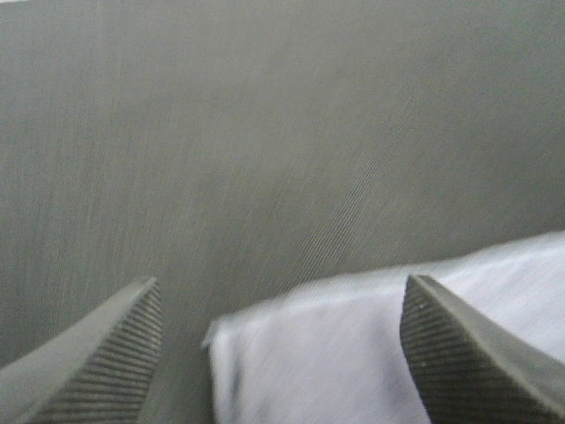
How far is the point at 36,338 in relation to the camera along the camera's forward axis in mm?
243

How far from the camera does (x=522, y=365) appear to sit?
75 millimetres

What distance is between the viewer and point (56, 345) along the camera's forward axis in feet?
0.273

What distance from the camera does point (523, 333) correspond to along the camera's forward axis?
240 mm

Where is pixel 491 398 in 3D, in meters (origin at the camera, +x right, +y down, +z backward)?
(0.037, 0.036, -0.076)

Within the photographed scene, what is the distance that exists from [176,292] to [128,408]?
0.548 ft

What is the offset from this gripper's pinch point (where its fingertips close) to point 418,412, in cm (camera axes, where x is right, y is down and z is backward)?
(6.6, 7.3, -8.9)

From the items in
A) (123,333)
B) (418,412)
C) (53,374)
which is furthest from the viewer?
(418,412)

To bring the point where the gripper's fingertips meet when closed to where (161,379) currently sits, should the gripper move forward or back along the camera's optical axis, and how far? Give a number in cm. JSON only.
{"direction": "forward", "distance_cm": 10.8}

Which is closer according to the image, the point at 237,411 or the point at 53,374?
the point at 53,374

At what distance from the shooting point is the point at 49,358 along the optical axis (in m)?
0.078

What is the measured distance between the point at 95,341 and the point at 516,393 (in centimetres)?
7.3

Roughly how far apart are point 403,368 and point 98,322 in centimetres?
17.8

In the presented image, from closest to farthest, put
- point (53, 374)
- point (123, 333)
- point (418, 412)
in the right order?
point (53, 374) < point (123, 333) < point (418, 412)

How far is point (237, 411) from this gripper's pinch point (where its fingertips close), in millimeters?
120

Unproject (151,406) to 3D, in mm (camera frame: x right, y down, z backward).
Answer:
(-65, 107, -220)

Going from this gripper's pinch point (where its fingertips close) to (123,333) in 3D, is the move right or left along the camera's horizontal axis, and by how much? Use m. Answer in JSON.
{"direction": "left", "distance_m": 0.033}

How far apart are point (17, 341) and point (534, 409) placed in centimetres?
26.3

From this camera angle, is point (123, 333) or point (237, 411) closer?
point (123, 333)

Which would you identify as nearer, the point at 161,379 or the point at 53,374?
the point at 53,374

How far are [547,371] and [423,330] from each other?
3.4 cm

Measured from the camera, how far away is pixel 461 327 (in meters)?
0.089

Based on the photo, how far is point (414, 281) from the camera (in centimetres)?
11.4

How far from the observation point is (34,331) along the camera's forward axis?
0.245 meters

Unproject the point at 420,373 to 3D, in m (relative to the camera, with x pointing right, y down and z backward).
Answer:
(0.035, 0.045, -0.109)

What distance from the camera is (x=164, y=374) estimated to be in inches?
9.06
